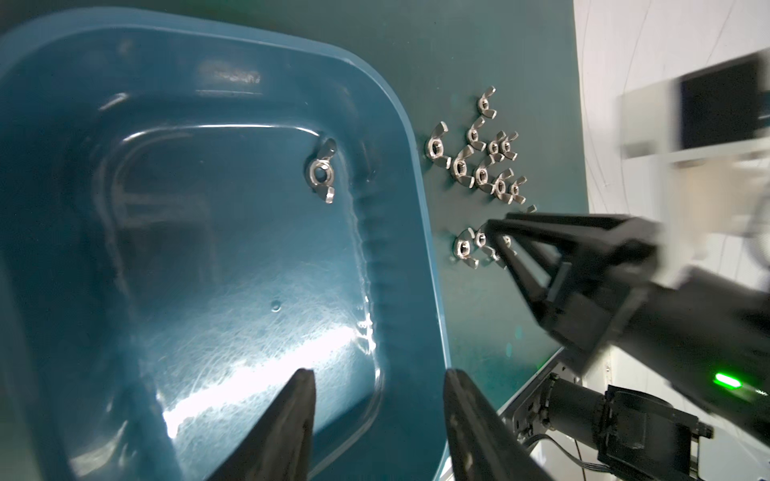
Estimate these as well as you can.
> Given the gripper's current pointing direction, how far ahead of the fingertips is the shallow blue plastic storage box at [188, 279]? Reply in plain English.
Counting only the direction the gripper points, the shallow blue plastic storage box at [188, 279] is ahead of the jaw tips by 5.7 centimeters.
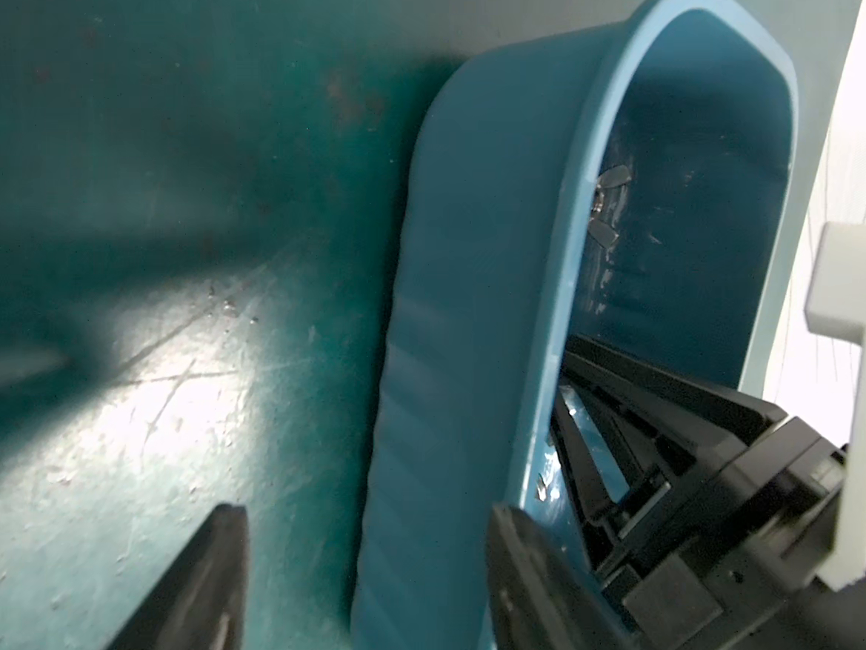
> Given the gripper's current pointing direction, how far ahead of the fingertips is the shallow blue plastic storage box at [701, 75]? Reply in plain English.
Counting only the direction the gripper points, the shallow blue plastic storage box at [701, 75] is ahead of the jaw tips by 11.2 centimeters.
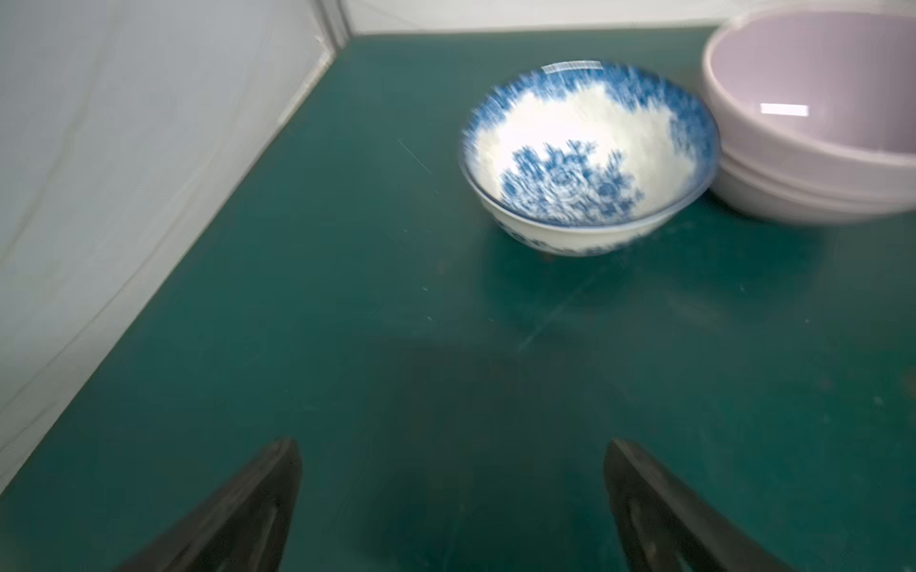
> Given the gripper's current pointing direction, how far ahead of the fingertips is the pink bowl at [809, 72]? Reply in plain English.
Counting only the direction the gripper points, the pink bowl at [809, 72] is ahead of the jaw tips by 14.2 centimeters.
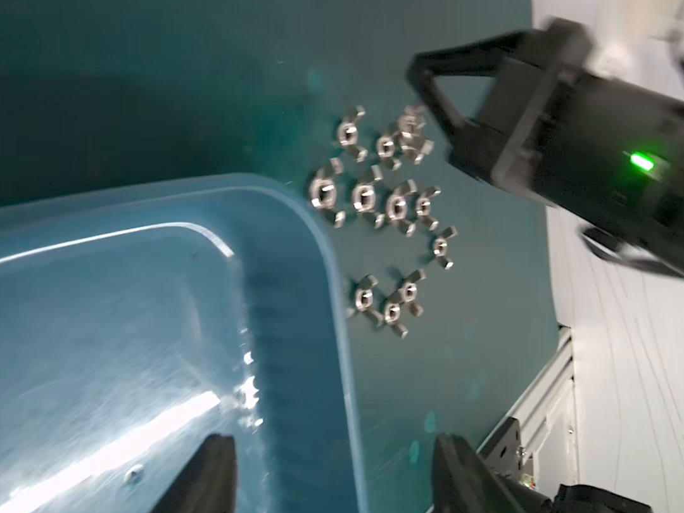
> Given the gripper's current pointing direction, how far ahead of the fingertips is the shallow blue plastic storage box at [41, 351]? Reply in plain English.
Counting only the direction the gripper points, the shallow blue plastic storage box at [41, 351] is ahead of the jaw tips by 6.5 centimeters.
